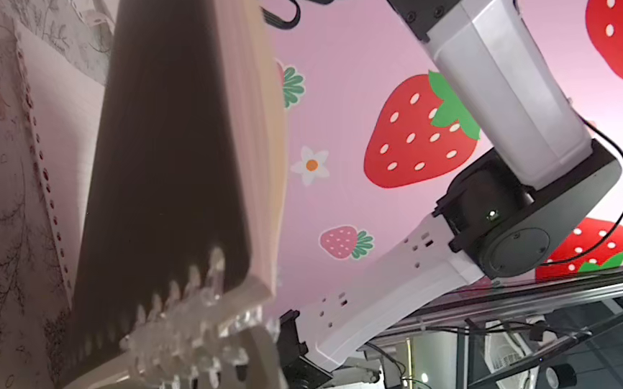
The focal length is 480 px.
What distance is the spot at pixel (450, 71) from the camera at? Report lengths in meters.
Somewhere near 0.367 metres.

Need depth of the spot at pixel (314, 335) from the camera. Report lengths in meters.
The depth is 0.522 metres.

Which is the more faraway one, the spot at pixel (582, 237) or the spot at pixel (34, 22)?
Looks like the spot at pixel (582, 237).

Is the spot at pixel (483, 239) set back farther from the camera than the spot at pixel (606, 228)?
No.

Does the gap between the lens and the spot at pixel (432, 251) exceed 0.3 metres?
Yes.

